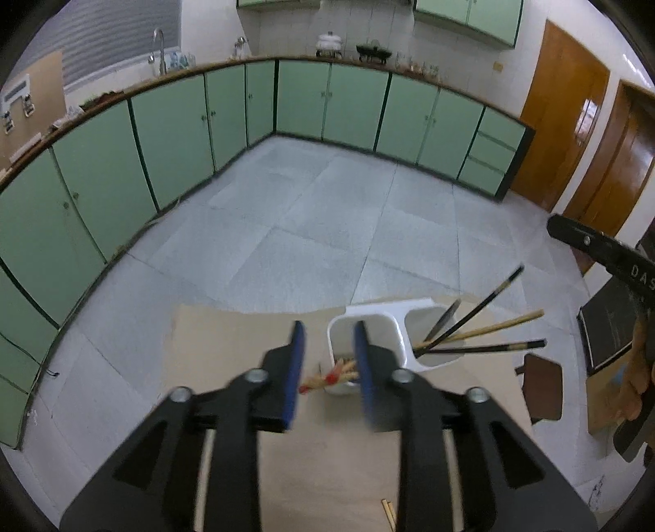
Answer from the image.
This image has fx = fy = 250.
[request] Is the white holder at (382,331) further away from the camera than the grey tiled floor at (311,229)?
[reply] No
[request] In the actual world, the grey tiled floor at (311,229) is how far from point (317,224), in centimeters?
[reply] 5.6 cm
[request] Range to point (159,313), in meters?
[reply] 0.868 m
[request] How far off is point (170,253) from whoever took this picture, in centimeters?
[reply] 107.7 cm
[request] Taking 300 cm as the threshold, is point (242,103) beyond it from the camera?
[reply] No
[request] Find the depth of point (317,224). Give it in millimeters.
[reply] 1319 mm
